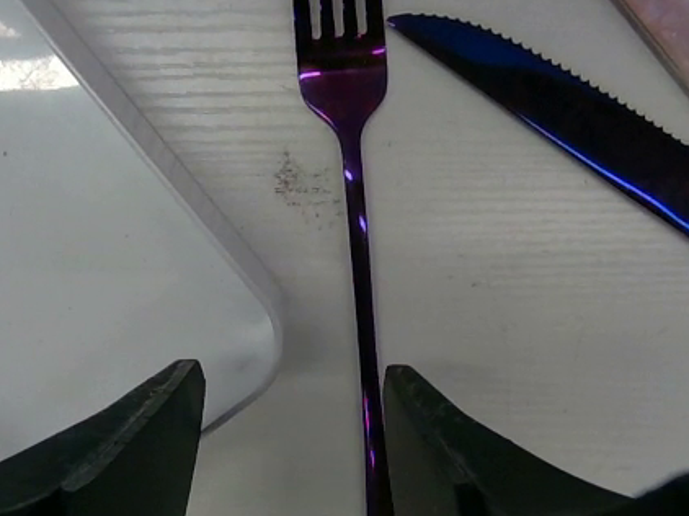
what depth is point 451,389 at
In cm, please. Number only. 18.3
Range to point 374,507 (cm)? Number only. 18.4
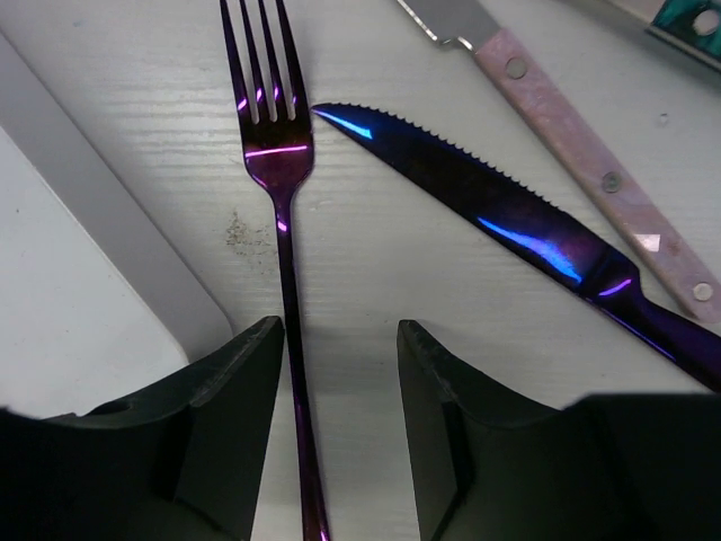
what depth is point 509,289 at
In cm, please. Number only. 14.7
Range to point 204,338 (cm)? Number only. 13.1
